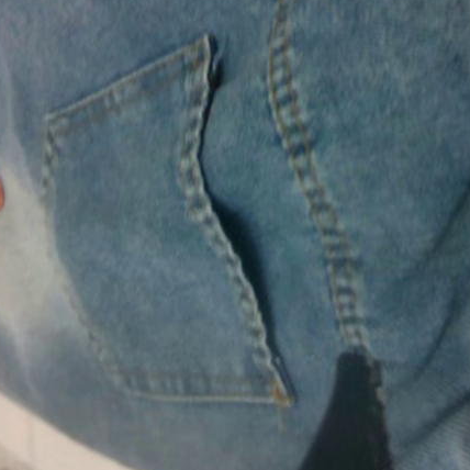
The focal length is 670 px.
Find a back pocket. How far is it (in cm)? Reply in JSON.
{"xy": [166, 306], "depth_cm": 22.5}
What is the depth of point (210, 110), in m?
0.18
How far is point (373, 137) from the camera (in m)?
0.14
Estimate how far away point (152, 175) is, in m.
0.21
